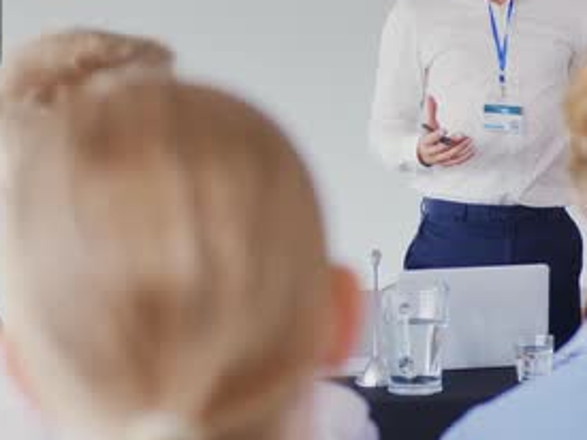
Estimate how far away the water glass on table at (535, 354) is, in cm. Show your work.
Opposite edges: (534, 334), (534, 378)
Physical size: about 8.5 cm
Apparent size = 378 - 334 = 44 px
Focal length: about 1450 px
Depth = focal length * physical size / apparent size = 1450 * 8.5 / 44 = 280.1 cm
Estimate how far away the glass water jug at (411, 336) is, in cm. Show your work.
Opposite edges: (415, 278), (415, 395)
Physical size: about 22.9 cm
Apparent size = 395 - 278 = 117 px
Depth = focal length * physical size / apparent size = 1450 * 22.9 / 117 = 283.8 cm
